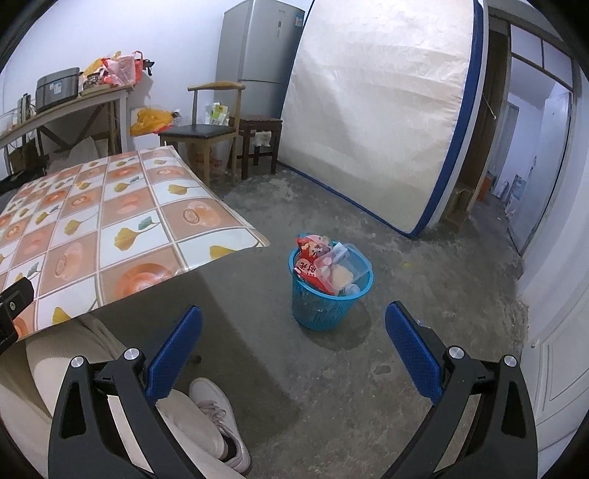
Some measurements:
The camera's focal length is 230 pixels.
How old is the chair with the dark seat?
I can't tell the chair's age from what I see.
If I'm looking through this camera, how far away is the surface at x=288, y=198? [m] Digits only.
1.47
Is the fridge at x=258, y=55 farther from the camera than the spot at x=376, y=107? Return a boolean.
True
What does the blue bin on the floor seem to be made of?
It seems to be made of plastic.
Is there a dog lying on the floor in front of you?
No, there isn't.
